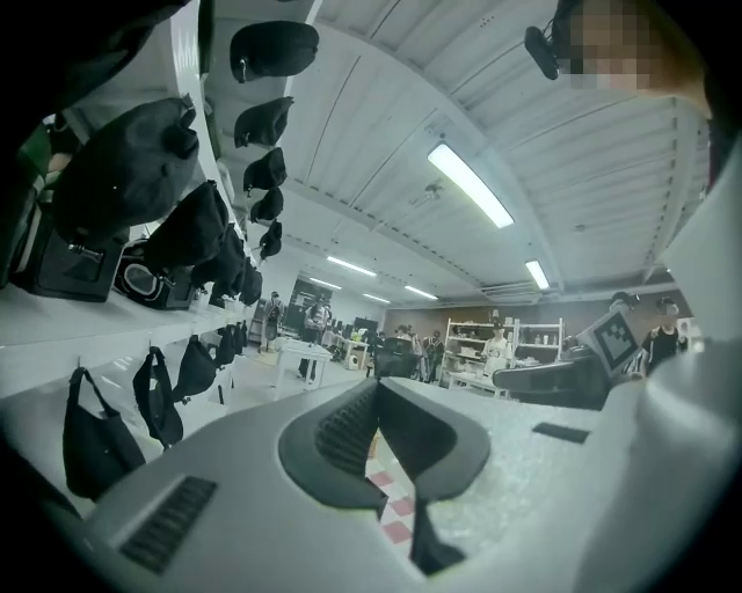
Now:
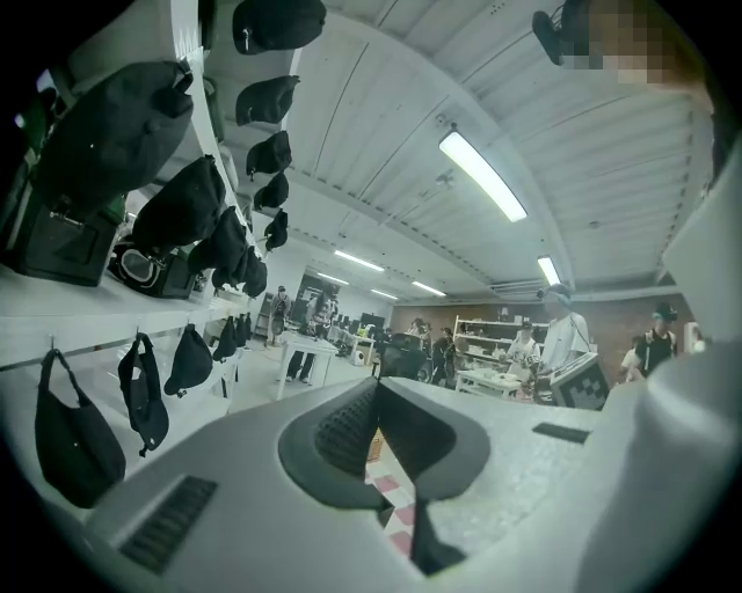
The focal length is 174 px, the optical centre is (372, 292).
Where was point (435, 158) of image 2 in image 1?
[424, 168]
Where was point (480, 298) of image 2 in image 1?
[471, 300]
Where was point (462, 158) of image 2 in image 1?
[449, 168]
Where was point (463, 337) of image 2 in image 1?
[455, 339]
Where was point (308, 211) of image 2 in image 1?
[301, 218]
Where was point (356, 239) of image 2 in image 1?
[348, 245]
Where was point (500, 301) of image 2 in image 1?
[490, 304]
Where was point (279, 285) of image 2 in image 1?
[273, 291]
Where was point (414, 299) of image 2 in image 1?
[406, 302]
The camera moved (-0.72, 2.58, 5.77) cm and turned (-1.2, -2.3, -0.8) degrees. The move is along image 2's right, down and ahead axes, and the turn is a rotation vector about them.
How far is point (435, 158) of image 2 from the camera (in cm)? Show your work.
Match in image 1: (424, 168)
Lens distortion: too large to triangulate
Estimated depth ≈ 147.3 cm
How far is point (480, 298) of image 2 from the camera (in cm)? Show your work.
Match in image 1: (471, 300)
Lens distortion: too large to triangulate
Estimated depth ≈ 440.4 cm
